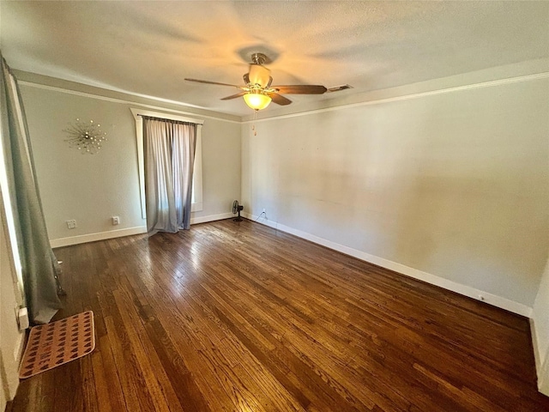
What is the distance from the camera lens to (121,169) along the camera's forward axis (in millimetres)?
3766

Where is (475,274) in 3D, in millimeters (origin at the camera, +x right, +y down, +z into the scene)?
(2220, 753, 2453)

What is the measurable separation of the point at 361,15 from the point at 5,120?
2806mm

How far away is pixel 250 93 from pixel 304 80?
3.28ft

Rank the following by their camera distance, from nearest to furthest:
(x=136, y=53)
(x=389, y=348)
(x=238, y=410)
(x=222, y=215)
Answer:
(x=238, y=410) → (x=389, y=348) → (x=136, y=53) → (x=222, y=215)

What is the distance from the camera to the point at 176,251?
3.49 metres

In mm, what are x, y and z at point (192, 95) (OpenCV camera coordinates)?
(-1306, -1757, 3543)

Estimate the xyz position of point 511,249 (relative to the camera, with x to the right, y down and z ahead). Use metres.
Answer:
(2.38, 0.43, 2.23)

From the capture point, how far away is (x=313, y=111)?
374 cm

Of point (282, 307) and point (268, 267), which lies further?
point (268, 267)

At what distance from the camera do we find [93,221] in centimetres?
363

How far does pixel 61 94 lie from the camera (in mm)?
3127

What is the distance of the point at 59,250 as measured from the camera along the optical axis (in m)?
3.29

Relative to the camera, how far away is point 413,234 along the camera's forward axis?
9.39 ft

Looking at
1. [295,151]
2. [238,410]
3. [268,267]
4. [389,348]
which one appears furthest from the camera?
[295,151]

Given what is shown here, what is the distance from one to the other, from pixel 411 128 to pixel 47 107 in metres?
4.85

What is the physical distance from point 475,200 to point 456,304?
1.14 m

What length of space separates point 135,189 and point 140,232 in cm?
80

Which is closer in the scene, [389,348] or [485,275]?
[389,348]

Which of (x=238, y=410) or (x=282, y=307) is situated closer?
(x=238, y=410)

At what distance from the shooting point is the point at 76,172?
3.38 metres

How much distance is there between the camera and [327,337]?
190cm

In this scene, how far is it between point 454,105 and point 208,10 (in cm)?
260
